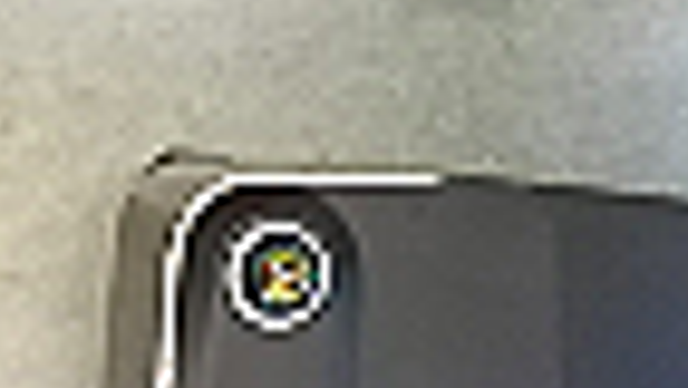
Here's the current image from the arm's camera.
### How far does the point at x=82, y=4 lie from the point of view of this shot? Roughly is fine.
74 centimetres

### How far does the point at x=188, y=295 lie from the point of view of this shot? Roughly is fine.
47 centimetres

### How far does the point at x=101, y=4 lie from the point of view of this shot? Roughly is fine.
75 centimetres

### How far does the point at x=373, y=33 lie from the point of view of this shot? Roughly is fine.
81 centimetres

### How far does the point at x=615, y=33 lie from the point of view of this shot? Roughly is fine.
90 centimetres

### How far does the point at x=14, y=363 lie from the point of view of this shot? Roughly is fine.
72 centimetres

